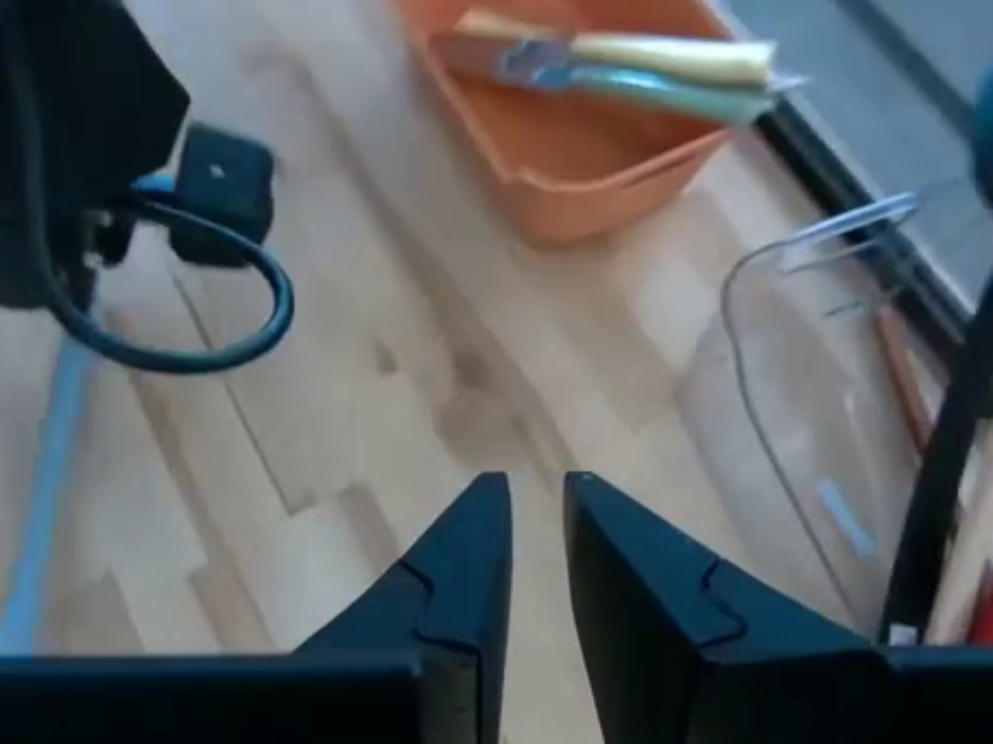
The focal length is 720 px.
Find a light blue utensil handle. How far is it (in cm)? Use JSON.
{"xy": [732, 108], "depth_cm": 35.3}
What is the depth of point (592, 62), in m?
0.40
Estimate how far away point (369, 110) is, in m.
0.45
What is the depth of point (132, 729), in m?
0.04
